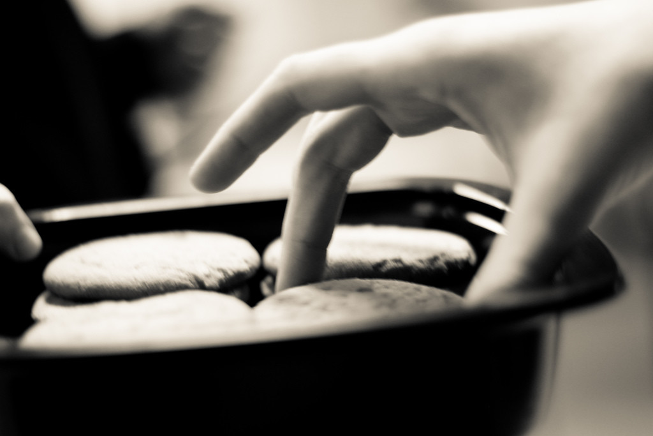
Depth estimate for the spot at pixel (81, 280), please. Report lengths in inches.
12.1 in.
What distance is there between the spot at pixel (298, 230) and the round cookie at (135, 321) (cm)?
7.1 cm.
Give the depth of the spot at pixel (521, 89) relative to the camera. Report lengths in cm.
23.4 cm.
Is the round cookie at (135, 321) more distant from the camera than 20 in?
Nope.
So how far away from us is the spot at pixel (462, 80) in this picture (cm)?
24.7 cm.
